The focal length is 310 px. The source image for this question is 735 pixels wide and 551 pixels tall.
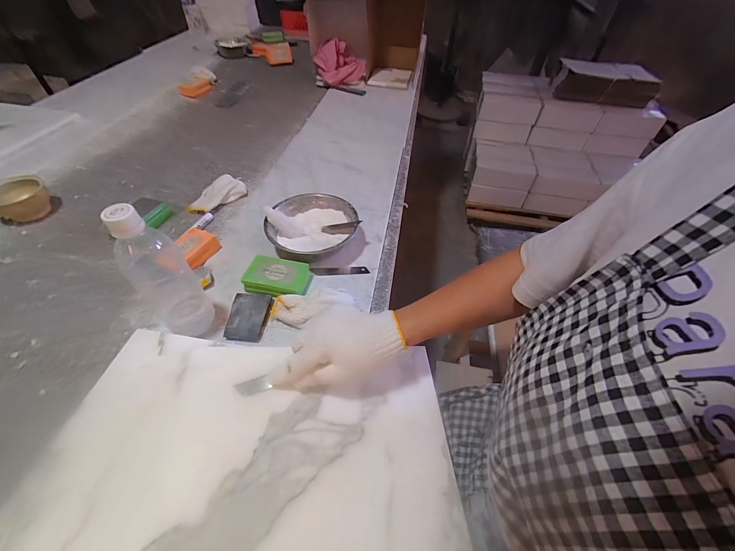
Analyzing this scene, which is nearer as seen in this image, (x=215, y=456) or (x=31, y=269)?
(x=215, y=456)

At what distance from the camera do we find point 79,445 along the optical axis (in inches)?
13.46

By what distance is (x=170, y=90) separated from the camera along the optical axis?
1.008 meters

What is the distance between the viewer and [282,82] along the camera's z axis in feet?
3.790

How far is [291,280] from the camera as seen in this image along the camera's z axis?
0.496 m

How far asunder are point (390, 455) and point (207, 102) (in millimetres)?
1142

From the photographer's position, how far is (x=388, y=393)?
39.2 cm

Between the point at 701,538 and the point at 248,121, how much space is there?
110.0 centimetres

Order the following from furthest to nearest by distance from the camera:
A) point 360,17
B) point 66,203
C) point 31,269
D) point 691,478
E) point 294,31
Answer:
point 294,31, point 360,17, point 66,203, point 31,269, point 691,478

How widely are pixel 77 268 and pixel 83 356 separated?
198 mm

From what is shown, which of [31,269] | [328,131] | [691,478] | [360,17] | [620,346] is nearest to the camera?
[691,478]

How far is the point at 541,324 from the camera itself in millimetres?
263

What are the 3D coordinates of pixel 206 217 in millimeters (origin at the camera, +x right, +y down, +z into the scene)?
(-325, -116, 630)

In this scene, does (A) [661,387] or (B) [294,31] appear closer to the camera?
(A) [661,387]

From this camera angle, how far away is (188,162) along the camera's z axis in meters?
0.777

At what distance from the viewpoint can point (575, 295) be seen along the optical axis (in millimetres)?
240

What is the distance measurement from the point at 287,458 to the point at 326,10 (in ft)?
4.031

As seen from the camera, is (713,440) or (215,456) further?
(215,456)

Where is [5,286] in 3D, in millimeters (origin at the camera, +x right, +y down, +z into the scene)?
(-602, 18, 521)

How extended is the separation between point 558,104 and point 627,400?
2.054m

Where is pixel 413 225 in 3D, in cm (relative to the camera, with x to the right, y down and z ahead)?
(29.7, -32.5, 201.5)

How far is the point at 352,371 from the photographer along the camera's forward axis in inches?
13.44

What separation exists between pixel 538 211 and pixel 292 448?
179.2 centimetres
